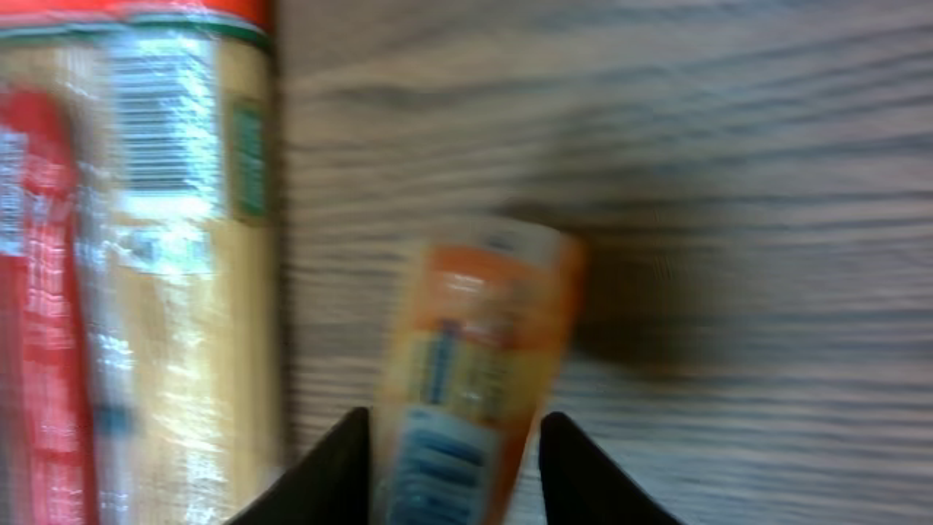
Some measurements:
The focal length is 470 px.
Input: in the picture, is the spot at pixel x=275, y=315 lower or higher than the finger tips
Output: higher
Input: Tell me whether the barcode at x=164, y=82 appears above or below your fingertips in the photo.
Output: above
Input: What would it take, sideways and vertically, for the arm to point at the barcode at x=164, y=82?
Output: 7.3 cm left / 6.3 cm up
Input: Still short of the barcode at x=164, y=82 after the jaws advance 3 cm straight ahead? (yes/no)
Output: yes
